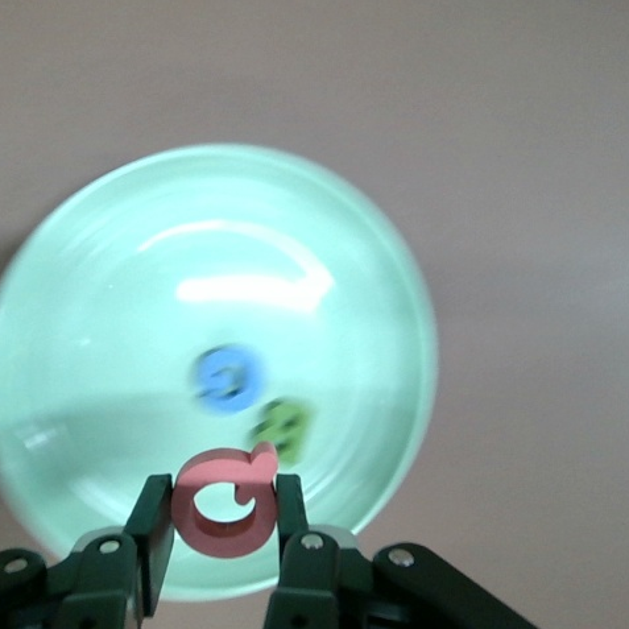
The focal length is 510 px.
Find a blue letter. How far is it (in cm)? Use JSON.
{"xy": [224, 377], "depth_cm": 23.6}
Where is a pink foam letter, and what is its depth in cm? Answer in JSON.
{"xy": [224, 538], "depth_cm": 14.8}
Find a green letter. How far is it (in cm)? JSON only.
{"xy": [282, 425], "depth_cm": 24.5}
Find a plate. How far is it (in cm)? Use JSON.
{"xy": [96, 329], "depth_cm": 21.9}
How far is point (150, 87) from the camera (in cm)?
22.6
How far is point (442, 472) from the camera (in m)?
0.280
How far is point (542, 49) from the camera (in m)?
0.277
